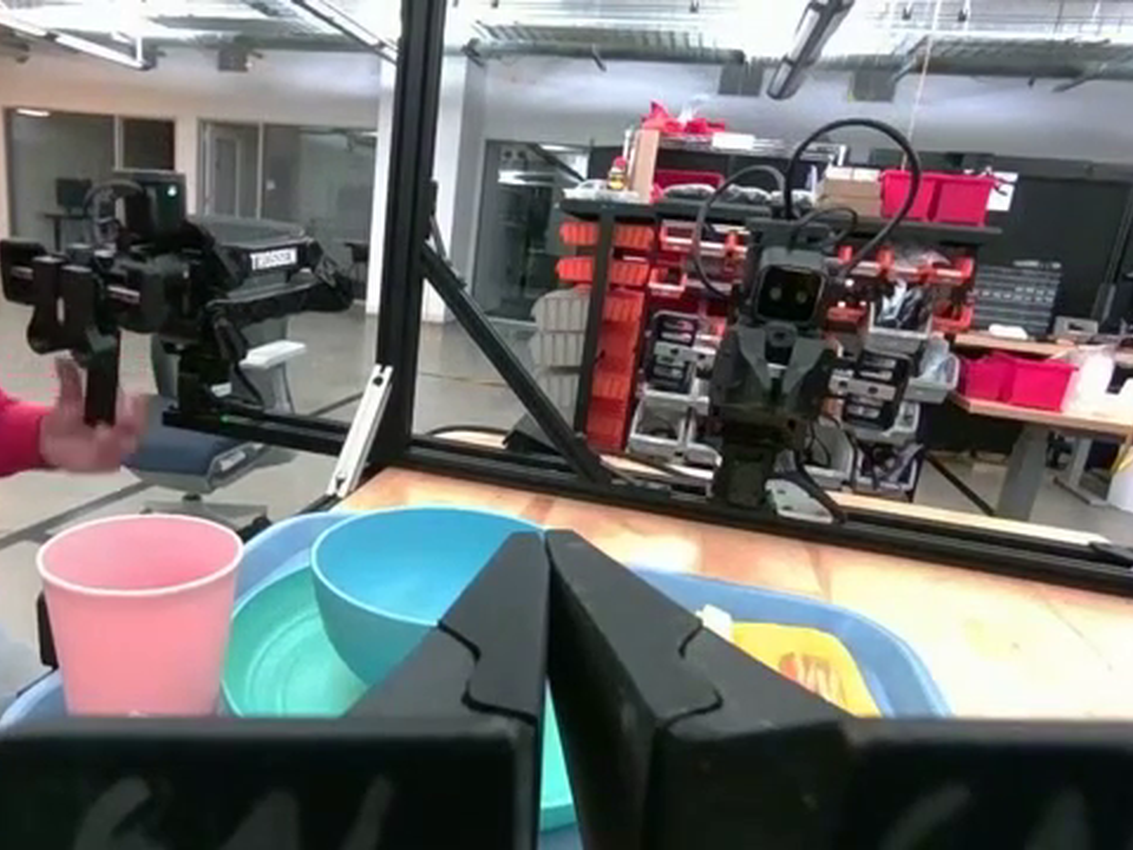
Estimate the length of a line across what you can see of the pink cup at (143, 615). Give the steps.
Actual size ≈ 7.0 cm
Edges: (50, 615), (230, 615)
Apparent size = 230 - 50 = 180 px
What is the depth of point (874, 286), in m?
1.964
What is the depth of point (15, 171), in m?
4.824
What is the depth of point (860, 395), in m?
2.015
